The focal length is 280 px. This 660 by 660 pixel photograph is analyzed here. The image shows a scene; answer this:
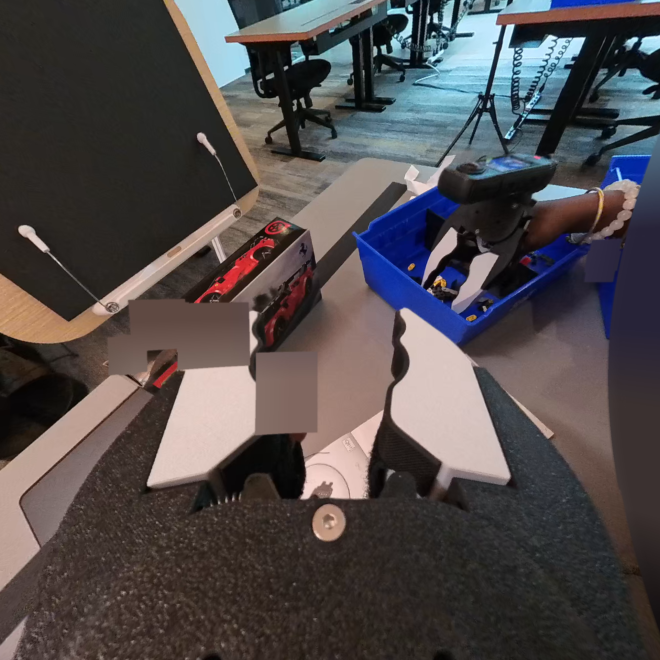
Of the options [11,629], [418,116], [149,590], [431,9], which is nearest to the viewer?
[149,590]

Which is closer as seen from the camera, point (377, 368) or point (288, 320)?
point (377, 368)

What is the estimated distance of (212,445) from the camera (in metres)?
0.07

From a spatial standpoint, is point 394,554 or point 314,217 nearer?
point 394,554

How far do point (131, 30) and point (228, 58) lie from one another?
5.39m

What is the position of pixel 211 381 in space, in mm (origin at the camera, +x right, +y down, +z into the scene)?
(-37, 16, 86)

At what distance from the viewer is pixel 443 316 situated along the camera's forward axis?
31.8 centimetres

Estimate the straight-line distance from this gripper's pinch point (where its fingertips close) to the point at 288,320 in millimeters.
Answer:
283

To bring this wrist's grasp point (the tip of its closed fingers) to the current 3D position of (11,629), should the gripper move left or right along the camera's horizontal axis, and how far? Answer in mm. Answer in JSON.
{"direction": "left", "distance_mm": 318}

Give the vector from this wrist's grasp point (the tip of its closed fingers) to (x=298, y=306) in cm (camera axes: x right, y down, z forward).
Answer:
(-4.9, -2.8, 28.3)

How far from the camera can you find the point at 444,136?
2.24 metres

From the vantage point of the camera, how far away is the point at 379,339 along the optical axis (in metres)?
0.41

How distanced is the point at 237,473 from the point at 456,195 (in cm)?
28.8

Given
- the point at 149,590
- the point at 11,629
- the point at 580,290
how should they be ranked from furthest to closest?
1. the point at 580,290
2. the point at 11,629
3. the point at 149,590

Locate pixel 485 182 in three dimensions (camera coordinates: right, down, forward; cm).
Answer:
(14.1, -13.4, 25.1)

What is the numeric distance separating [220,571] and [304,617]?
1.5 centimetres

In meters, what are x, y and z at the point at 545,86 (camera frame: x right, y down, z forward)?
(1.930, -2.186, 2.485)

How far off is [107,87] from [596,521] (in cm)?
43.5

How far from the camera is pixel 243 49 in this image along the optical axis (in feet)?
13.62

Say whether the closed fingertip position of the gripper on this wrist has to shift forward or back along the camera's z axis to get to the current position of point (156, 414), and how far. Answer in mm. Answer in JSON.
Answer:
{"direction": "back", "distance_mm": 68}

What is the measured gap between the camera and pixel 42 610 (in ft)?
0.14

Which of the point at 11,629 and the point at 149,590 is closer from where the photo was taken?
the point at 149,590

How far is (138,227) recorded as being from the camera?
30.9 centimetres

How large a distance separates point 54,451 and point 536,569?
553mm

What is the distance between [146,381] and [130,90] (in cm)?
29.4

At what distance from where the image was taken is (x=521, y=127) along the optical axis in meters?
2.14

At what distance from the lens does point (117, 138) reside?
0.28 m
